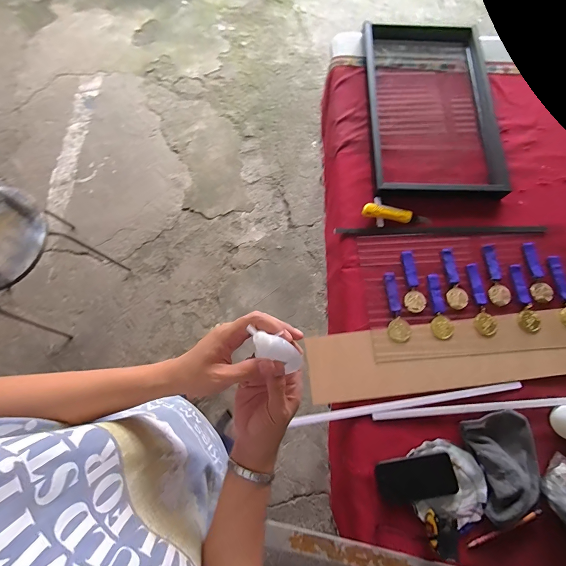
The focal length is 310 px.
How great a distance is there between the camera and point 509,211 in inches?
31.89

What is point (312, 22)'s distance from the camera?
2024 millimetres

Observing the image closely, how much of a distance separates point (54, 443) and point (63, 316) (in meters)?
1.425

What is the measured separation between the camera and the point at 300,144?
5.656 feet

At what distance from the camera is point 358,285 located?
738mm

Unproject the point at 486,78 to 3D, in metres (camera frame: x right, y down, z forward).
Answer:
(0.611, -0.614, 0.931)

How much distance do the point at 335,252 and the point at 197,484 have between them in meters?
0.588

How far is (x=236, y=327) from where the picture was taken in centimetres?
34.6

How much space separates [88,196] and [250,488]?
170.5cm

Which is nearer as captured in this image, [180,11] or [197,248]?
[197,248]

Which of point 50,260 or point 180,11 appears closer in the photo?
point 50,260

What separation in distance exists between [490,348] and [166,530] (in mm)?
704

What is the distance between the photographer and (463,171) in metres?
0.852

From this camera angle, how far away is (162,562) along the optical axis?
0.936 feet

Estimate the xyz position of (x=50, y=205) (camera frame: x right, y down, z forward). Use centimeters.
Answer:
(-117.5, -39.1, 157.0)

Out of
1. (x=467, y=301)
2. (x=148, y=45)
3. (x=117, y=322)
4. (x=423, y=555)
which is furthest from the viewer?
(x=148, y=45)

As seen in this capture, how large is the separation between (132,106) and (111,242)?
838mm

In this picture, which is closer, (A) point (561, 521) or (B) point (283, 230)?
(A) point (561, 521)

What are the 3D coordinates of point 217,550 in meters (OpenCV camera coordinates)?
(-0.074, 0.299, 0.347)

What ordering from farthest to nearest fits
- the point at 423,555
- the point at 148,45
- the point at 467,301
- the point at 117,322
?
the point at 148,45 > the point at 117,322 > the point at 467,301 > the point at 423,555

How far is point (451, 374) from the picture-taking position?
0.680 metres

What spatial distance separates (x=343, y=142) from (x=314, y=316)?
786mm

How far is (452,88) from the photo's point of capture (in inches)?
36.67
